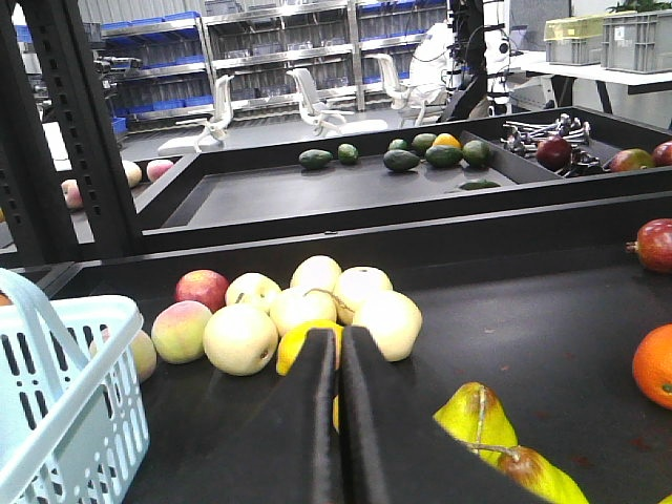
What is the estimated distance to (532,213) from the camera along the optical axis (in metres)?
0.807

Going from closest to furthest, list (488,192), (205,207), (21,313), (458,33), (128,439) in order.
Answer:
1. (21,313)
2. (128,439)
3. (488,192)
4. (205,207)
5. (458,33)

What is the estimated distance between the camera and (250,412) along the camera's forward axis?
1.827 feet

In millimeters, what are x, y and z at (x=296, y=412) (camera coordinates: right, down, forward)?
(-6, 27, 81)

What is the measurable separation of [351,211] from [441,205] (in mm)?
159

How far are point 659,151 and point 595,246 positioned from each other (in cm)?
34.6

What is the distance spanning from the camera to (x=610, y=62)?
2264 millimetres

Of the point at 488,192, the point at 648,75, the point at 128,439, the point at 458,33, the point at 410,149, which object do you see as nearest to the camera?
the point at 128,439

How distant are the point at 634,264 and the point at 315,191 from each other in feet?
2.425

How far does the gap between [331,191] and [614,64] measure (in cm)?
166.0

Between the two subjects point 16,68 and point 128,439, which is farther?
point 16,68

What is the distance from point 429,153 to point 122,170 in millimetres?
799

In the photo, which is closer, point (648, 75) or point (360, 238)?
point (360, 238)

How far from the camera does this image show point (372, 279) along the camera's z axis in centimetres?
66.5

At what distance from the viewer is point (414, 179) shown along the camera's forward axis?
1308mm

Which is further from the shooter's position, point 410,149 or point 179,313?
point 410,149

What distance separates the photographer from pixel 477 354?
59.7 centimetres

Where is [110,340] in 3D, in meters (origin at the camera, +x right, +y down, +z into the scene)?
(-0.180, 0.085, 0.423)

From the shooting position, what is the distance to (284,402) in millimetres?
83

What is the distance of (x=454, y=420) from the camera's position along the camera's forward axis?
0.406m

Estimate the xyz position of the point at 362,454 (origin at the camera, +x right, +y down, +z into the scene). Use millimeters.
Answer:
(4, 32, 77)

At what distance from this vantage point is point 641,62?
2056 millimetres

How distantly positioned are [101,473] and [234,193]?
1.001 metres
